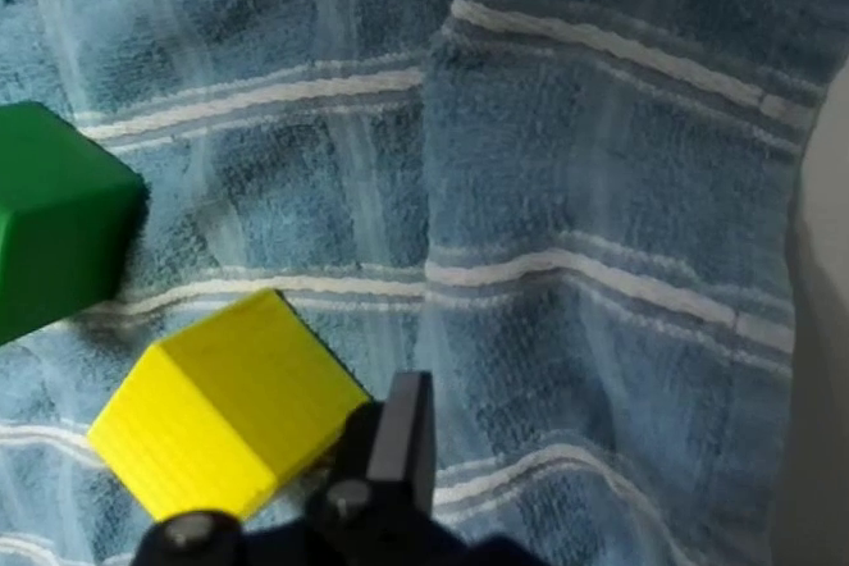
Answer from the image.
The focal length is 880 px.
Width of the yellow cube please. Use cm. Round it.
Answer:
7 cm
Where along the depth axis is the cloth, counting from the camera? Use cm. Round it.
Answer:
19 cm
What distance is the green block from the camera at? Use cm. Round it.
Answer:
24 cm
How far is the cloth at pixel 443,56 located from the yellow cube at pixel 233,402? Use cm. Round it.
Answer:
11 cm
